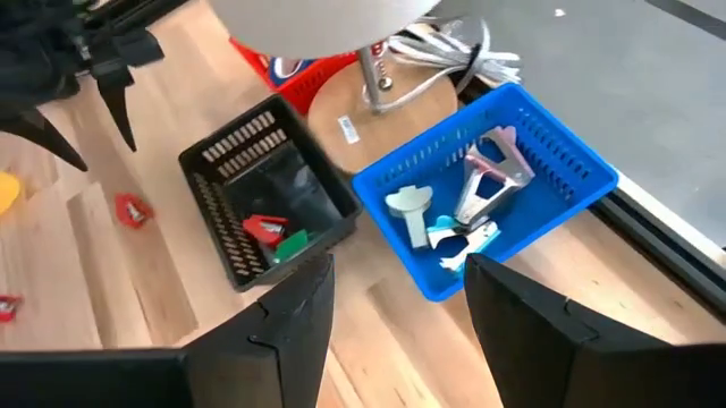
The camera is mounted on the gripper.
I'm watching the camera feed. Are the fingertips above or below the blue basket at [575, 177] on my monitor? Below.
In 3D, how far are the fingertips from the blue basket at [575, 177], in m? 0.220m.
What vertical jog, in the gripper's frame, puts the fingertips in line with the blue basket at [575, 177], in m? 0.021m down.
